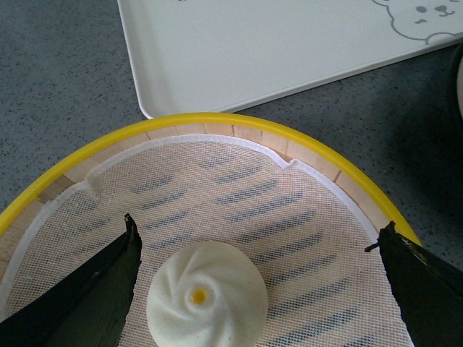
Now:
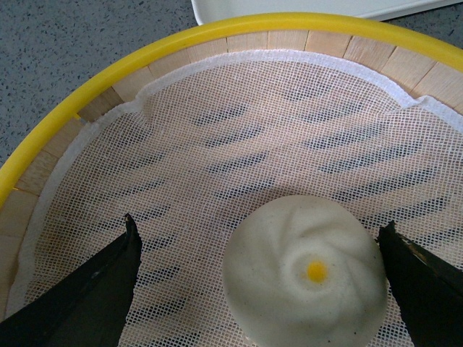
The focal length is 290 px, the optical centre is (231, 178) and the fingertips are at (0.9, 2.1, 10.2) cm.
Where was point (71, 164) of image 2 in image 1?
[36, 233]
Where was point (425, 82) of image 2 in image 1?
[289, 150]
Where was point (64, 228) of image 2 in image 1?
[30, 284]
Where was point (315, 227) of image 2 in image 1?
[203, 264]
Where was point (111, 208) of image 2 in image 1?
[69, 264]
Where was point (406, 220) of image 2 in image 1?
[292, 252]
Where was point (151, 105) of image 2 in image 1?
[99, 182]
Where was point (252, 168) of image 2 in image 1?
[178, 222]
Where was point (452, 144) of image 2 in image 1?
[320, 192]
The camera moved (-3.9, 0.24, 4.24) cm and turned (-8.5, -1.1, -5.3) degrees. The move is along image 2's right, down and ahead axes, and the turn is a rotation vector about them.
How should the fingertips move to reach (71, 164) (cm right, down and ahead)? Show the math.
In image 1: (36, 233)
Lens distortion: small
With the camera's turn undone = (36, 233) rotated by (8.5, 1.1, 5.3) degrees = (44, 172)
Disparity in x = 44 - 71 = -27 px
Pixels from centre = 44 - 231 = -187 px
Depth = (focal length * move right - pixels from centre * move ahead) / disparity = (290 * (-3.9) - (-187) * 4.24) / (-27) = (-1131 - (-792.88)) / (-27) = -338.12 / (-27) = 12.5 cm
Right of the camera = (x - centre x) * depth / focal length = (71 - 231) * 12.5 / 290 = -6.9 cm
Down from the camera = (y - centre y) * depth / focal length = (164 - 178) * 12.5 / 290 = -0.6 cm
From the fingertips = (right, down, depth) - fingertips = (-6.9, -0.6, 12.5) - (0.9, 2.1, 10.2) = (-7.8, -2.7, 2.3) cm
Between the fingers? no
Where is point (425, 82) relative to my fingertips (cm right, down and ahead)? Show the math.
In image 1: (289, 150)
Lens distortion: small
With the camera's turn undone = (289, 150) rotated by (8.5, 1.1, 5.3) degrees = (301, 111)
Disparity in x = 301 - 425 = -124 px
Pixels from centre = 301 - 231 = 70 px
Depth = (focal length * move right - pixels from centre * move ahead) / disparity = (290 * (-3.9) - 70 * 4.24) / (-124) = (-1131 - 296.8) / (-124) = -1427.8 / (-124) = 11.5 cm
Right of the camera = (x - centre x) * depth / focal length = (425 - 231) * 11.5 / 290 = 7.7 cm
Down from the camera = (y - centre y) * depth / focal length = (82 - 178) * 11.5 / 290 = -3.8 cm
From the fingertips = (right, down, depth) - fingertips = (7.7, -3.8, 11.5) - (0.9, 2.1, 10.2) = (6.8, -5.9, 1.3) cm
Between the fingers? no
